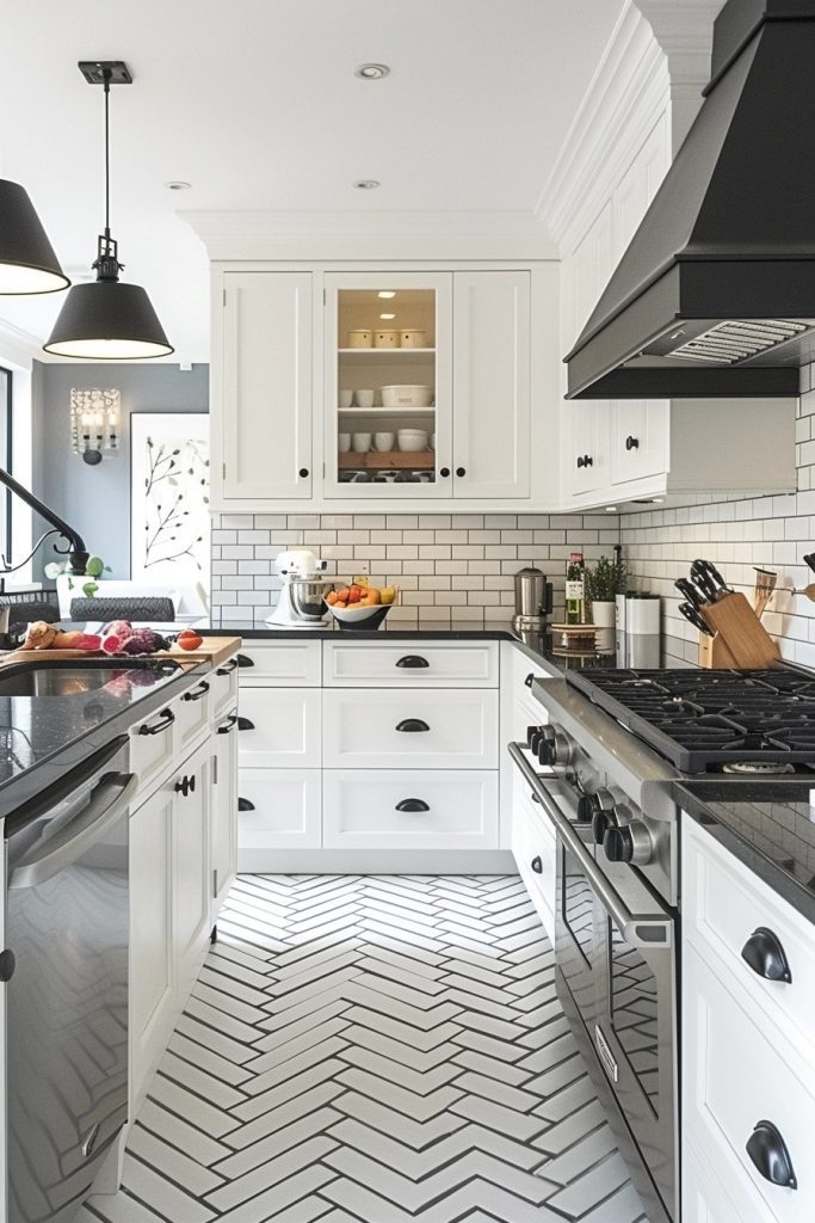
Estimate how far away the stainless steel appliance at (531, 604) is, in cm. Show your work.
Endpoints: (532, 567), (533, 632)
Real size ≈ 26.3 cm
Size in the image = √((533 - 532)² + (632 - 567)²) = 65 px
Focal length ≈ 1070 px
Distance from the camera = focal length × real size / size in the image = 1070 × 26.3 / 65 = 432.9 cm
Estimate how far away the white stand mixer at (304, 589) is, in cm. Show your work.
Endpoints: (298, 548), (298, 627)
Real size ≈ 31.5 cm
Size in the image = 627 - 548 = 79 px
Distance from the camera = focal length × real size / size in the image = 1070 × 31.5 / 79 = 426.6 cm
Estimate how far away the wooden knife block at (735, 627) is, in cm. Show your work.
Endpoints: (724, 594), (762, 670)
Real size ≈ 21.5 cm
Size in the image = √((762 - 724)² + (670 - 594)²) = 85 px
Distance from the camera = focal length × real size / size in the image = 1070 × 21.5 / 85 = 270.6 cm
